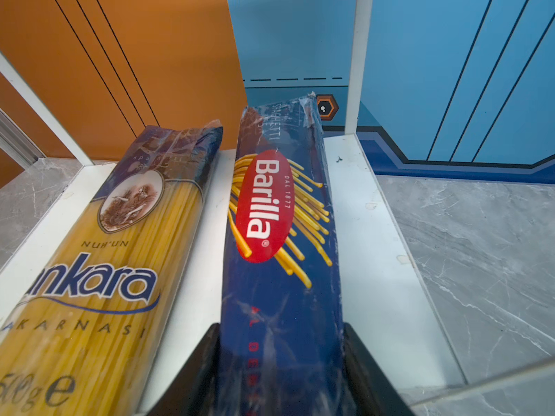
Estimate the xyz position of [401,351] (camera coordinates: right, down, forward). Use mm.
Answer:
(62, 67, 116)

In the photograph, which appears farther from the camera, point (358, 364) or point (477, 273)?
point (477, 273)

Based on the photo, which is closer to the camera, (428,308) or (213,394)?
(213,394)

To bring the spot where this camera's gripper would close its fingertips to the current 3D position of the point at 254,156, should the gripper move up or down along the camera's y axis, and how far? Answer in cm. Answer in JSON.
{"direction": "up", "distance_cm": 7.3}

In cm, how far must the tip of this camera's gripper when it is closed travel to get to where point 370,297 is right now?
6.3

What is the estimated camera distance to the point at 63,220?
20.7 cm

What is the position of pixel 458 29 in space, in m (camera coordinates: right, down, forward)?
(0.229, -0.210, 0.282)

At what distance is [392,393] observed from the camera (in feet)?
0.206

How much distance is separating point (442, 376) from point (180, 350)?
131 millimetres

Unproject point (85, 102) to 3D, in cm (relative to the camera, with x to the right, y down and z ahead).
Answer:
(-39.6, -20.4, 49.1)

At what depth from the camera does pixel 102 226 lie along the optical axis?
153mm

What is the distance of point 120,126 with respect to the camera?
1.707 ft

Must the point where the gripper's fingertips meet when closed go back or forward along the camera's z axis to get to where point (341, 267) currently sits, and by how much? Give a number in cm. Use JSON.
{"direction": "forward", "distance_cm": 5.2}

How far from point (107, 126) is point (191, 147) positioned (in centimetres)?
45.3

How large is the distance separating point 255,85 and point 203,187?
265 millimetres

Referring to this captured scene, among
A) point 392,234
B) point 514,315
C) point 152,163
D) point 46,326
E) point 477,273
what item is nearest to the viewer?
point 46,326

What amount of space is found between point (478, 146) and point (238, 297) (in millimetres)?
482

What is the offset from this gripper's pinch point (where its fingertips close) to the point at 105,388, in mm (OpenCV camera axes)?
(-77, 22, 7)

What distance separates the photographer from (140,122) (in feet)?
1.641

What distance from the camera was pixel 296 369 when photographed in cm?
6.7

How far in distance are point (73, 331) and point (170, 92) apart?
419 mm

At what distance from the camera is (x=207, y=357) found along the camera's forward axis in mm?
69

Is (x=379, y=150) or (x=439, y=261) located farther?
(x=379, y=150)

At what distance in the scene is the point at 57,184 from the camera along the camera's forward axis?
1.741ft

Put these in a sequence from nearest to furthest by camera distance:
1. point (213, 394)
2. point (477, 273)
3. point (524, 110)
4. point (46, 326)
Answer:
point (213, 394), point (46, 326), point (477, 273), point (524, 110)

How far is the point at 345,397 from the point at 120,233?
0.145 meters

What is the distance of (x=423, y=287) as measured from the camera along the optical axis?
13.3 cm
